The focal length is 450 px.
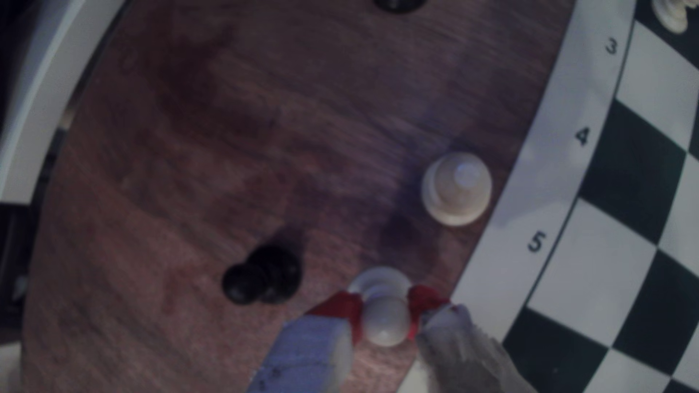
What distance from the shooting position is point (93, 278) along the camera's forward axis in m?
0.150

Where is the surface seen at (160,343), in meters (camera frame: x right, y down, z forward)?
(-0.077, 0.052, 0.144)

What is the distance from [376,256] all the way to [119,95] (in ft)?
0.393

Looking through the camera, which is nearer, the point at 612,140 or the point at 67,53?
the point at 612,140

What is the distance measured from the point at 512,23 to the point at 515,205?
0.059 meters

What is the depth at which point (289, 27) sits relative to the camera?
0.456 ft

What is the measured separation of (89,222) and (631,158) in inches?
7.97

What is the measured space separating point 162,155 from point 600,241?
150 mm

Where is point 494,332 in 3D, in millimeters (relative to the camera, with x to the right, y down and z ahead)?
(39, 39, 127)

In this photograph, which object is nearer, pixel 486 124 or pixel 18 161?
pixel 486 124

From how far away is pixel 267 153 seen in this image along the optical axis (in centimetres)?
13.9

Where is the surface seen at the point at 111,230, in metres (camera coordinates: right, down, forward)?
(-0.099, 0.010, 0.148)

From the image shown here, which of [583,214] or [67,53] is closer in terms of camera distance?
[583,214]

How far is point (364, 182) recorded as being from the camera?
13.4 cm

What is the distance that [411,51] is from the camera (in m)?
0.133

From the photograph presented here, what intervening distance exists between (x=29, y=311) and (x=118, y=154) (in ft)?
0.358

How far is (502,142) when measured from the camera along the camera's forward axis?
0.421ft

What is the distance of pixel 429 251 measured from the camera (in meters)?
0.131

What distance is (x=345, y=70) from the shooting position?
0.446ft

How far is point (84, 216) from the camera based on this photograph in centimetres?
15.1
